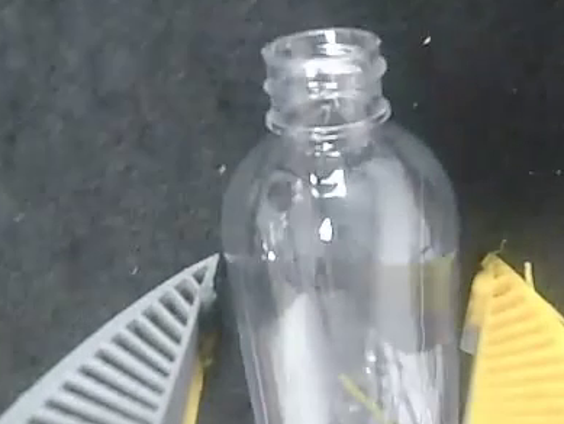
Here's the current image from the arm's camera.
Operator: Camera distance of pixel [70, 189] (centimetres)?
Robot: 13.2
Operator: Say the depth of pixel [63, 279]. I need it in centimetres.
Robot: 14.2
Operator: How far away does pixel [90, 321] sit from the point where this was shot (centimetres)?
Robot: 14.8
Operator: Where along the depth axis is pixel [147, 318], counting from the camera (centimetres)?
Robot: 11.1
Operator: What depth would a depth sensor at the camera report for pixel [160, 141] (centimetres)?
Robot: 12.7
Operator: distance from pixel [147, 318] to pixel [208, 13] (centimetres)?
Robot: 5.4
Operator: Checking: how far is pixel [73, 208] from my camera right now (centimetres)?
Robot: 13.4
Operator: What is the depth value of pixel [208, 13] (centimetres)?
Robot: 11.6
